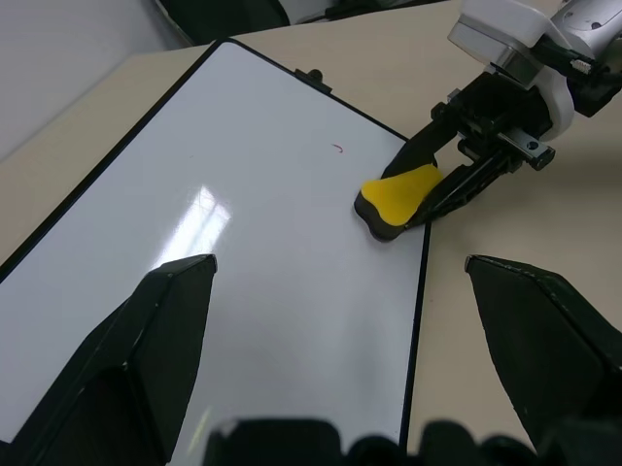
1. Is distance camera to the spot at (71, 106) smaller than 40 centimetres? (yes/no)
no
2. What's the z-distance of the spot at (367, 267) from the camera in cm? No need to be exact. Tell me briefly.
In camera coordinates, the spot at (367, 267) has a depth of 25 centimetres.
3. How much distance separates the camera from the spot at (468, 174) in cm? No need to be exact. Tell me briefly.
Relative to the camera, the spot at (468, 174) sits at a depth of 24 centimetres.
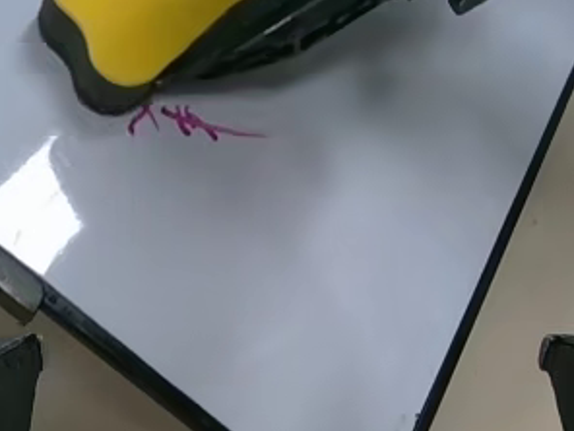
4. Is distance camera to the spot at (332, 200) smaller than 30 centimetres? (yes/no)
yes
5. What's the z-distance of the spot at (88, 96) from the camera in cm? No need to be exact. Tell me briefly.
In camera coordinates, the spot at (88, 96) has a depth of 19 centimetres.
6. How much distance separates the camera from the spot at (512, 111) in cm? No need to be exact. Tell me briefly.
Relative to the camera, the spot at (512, 111) sits at a depth of 28 centimetres.
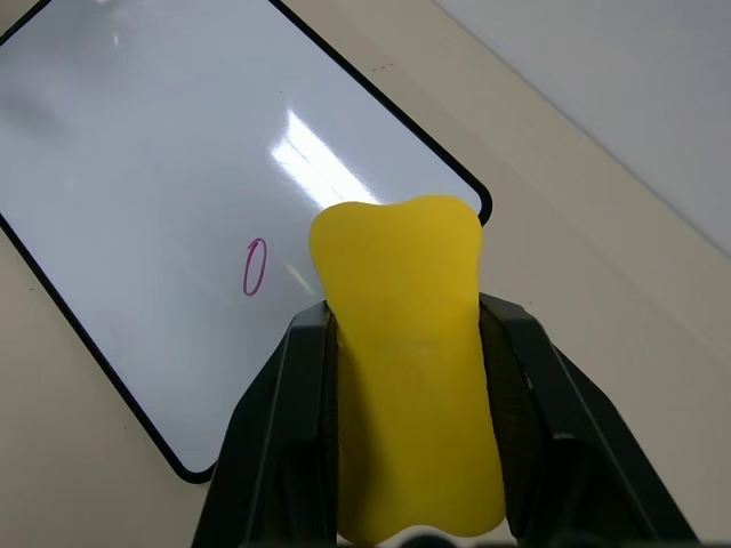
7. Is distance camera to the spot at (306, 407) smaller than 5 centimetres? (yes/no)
no
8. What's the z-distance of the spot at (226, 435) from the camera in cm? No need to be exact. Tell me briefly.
In camera coordinates, the spot at (226, 435) has a depth of 6 centimetres.
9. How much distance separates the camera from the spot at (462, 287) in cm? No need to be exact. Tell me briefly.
Relative to the camera, the spot at (462, 287) sits at a depth of 9 centimetres.
